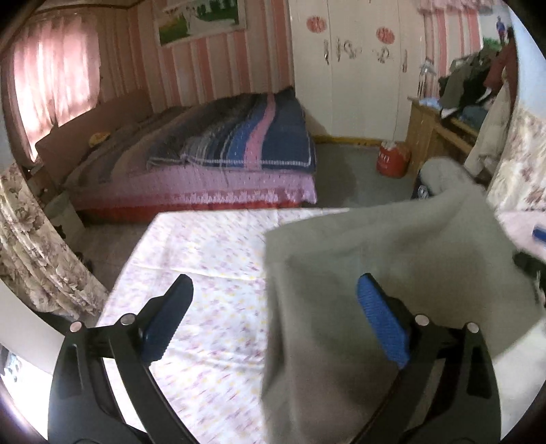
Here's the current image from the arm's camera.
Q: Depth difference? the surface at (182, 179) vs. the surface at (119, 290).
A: Estimated 0.88 m.
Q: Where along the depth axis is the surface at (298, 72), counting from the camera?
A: Around 1.78 m.
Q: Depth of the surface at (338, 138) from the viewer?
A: Depth: 2.21 m.
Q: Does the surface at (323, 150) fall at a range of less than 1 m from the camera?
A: no
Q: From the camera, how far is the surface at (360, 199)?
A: Looks like 1.43 m.
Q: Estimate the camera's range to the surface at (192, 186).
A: I'd say 1.10 m.
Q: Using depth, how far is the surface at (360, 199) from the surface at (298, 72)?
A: It's about 1.46 m.
